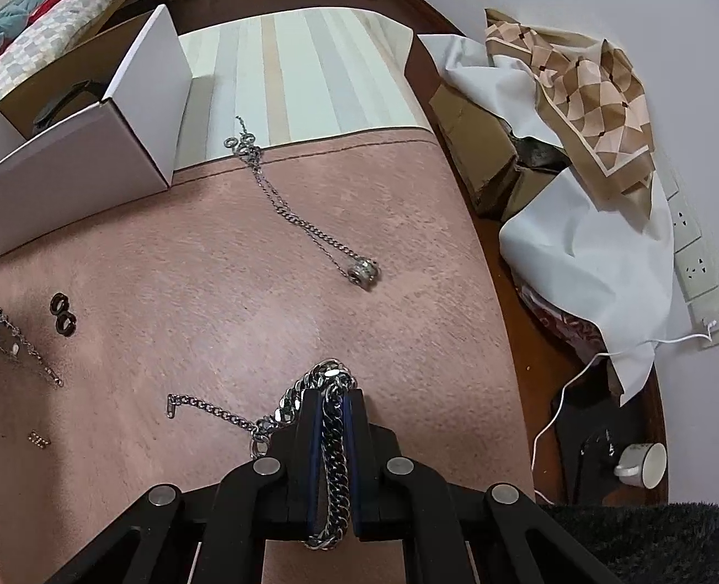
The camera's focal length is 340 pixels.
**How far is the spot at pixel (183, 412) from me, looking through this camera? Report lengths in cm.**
Roughly 12.2 cm.

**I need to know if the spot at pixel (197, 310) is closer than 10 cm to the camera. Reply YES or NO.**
NO

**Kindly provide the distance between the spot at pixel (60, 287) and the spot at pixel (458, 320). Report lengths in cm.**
Around 21.1 cm.

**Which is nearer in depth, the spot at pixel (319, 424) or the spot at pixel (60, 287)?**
The closer one is the spot at pixel (319, 424).

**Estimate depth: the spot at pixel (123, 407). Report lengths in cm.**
Depth: 12.0 cm.

